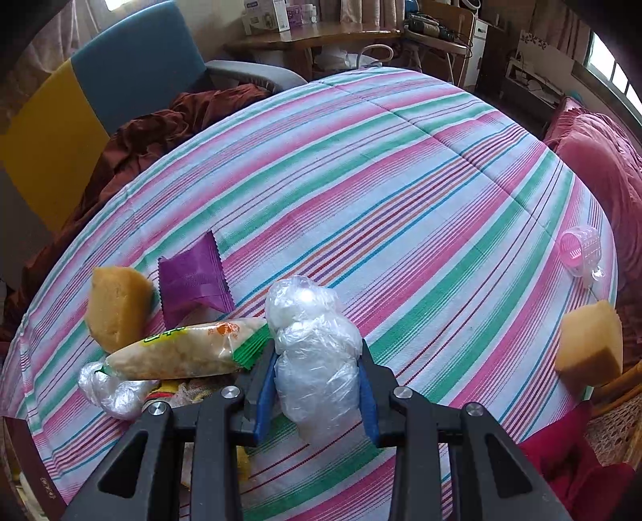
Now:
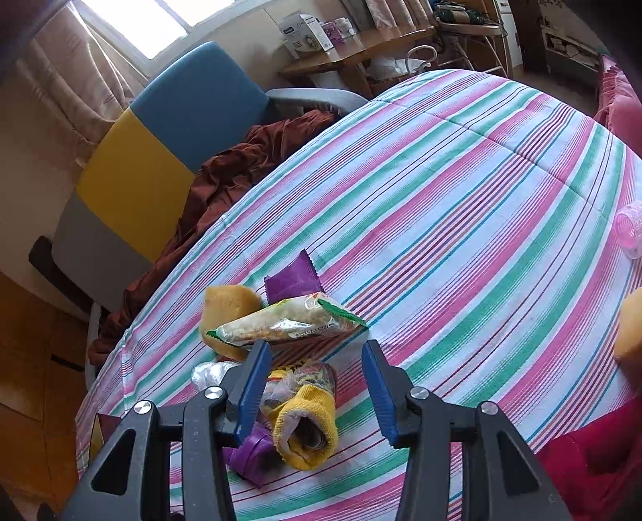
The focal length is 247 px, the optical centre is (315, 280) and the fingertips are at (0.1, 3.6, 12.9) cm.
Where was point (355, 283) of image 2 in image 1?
[264, 273]
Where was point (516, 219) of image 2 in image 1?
[456, 221]
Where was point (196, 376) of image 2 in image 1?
[82, 380]
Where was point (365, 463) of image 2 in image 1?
[286, 488]
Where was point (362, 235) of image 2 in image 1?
[276, 217]
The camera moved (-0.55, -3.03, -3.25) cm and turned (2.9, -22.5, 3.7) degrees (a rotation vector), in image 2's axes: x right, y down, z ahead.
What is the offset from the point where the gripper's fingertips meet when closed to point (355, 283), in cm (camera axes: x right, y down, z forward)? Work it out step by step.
Same point in image 1: (264, 273)
Lens distortion: small
Corrected for the turn = (264, 273) rotated by (-2.9, 22.5, -3.7) degrees = (362, 286)
Shift in x = 362 - 355 = 7 px, too small to triangulate
Estimated depth ≈ 20.9 cm
Right of the camera = (x - centre x) * depth / focal length = (355 - 315) * 20.9 / 247 = 3.4 cm
Down from the camera = (y - centre y) * depth / focal length = (283 - 280) * 20.9 / 247 = 0.3 cm
Offset = (right, down, depth) - fingertips = (3.4, 0.3, 20.9) - (0.1, 3.6, 12.9) = (3.3, -3.3, 8.0) cm
Is that point where the fingertips would close? no
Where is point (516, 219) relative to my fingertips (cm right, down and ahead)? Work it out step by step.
Same point in image 1: (456, 221)
Lens distortion: too large to triangulate
Estimated depth ≈ 15.5 cm
Right of the camera ≈ 17.2 cm
Down from the camera ≈ -5.2 cm
Offset = (right, down, depth) - fingertips = (17.2, -5.2, 15.5) - (0.1, 3.6, 12.9) = (17.1, -8.8, 2.6) cm
Is that point where the fingertips would close? no
